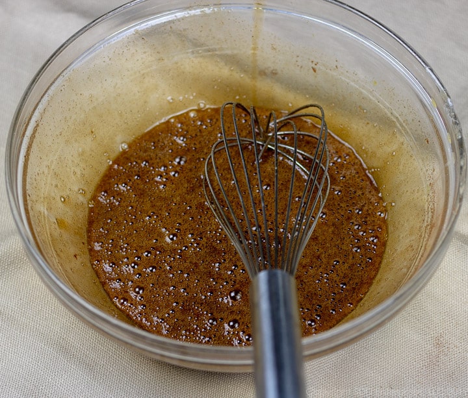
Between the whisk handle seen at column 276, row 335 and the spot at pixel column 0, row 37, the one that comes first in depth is the whisk handle seen at column 276, row 335.
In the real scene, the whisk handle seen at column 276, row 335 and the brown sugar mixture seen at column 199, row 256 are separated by 15 cm, point to point.
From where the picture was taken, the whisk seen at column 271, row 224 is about 50 cm away.
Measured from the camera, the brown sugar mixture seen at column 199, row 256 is 49 cm away.
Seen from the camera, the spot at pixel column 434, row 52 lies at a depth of 58 cm.
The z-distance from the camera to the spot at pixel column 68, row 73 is 52 cm.
